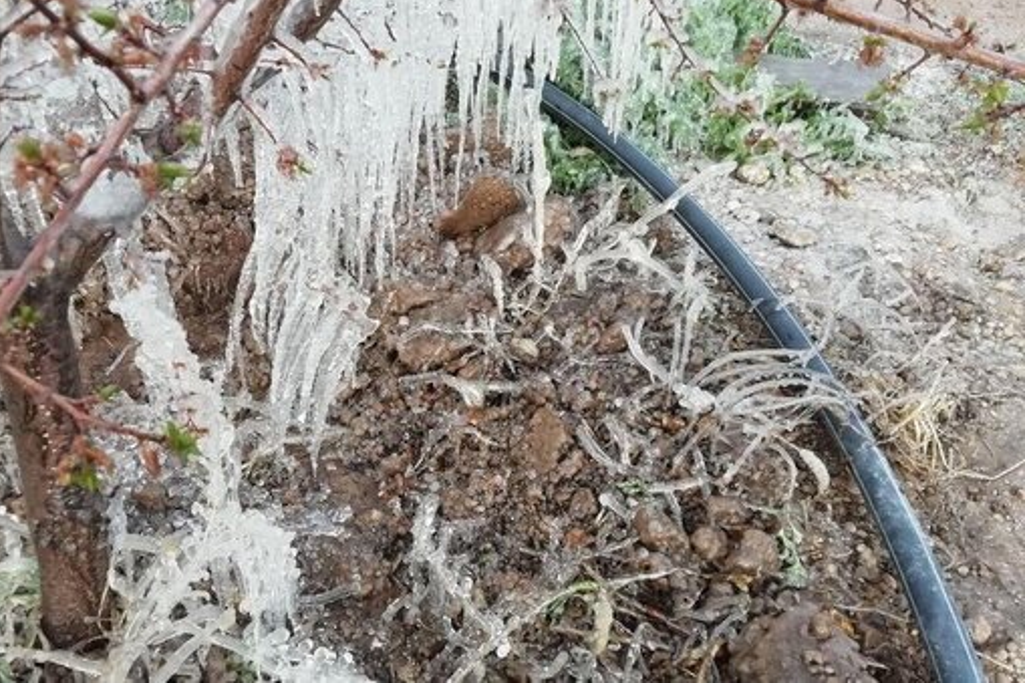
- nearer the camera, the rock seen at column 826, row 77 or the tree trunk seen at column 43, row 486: the tree trunk
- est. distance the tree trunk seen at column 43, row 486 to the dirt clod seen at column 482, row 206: 0.60 m
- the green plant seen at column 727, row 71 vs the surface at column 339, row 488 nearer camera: the surface at column 339, row 488
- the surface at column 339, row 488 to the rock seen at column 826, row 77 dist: 0.86 m
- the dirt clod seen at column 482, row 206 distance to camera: 1.60 m
